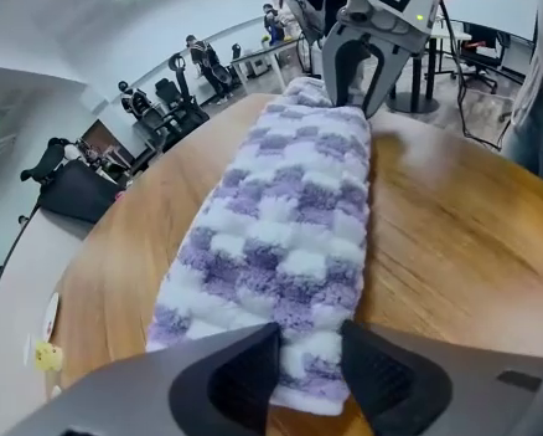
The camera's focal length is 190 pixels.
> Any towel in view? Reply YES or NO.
YES
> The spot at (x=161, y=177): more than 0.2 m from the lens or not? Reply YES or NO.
YES
